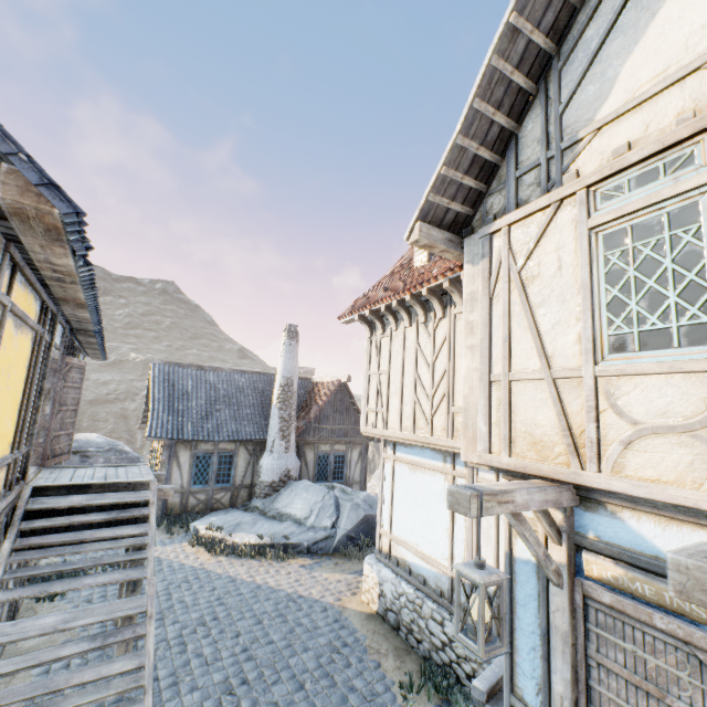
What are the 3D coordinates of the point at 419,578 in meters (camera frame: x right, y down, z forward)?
(1.35, 4.62, 7.26)

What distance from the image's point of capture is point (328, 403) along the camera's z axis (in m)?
16.6

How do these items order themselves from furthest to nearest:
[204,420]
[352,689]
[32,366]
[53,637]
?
[204,420] → [53,637] → [352,689] → [32,366]

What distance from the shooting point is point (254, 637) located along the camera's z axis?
22.8ft

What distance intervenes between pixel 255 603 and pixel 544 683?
6.75 m

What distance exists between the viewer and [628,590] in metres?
2.94

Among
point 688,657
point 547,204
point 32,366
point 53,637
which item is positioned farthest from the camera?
point 53,637

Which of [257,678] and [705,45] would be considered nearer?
[705,45]

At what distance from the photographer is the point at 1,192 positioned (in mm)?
2430

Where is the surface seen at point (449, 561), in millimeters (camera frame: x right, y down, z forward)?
(1797, 3916, 6648)

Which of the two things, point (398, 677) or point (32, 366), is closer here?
point (32, 366)

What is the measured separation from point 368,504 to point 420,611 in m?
5.73

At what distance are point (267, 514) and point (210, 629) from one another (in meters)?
6.18

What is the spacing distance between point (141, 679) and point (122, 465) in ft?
14.5

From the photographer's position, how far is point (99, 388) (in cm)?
5012

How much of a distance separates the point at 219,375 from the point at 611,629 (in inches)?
631

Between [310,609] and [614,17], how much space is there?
36.0 feet

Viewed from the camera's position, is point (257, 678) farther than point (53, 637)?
No

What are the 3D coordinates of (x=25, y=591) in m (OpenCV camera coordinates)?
(-4.08, 2.96, 4.40)

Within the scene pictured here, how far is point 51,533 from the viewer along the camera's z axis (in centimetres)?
559

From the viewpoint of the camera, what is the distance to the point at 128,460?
1435cm

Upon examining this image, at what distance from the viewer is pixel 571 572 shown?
10.9ft

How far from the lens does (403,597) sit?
736 cm
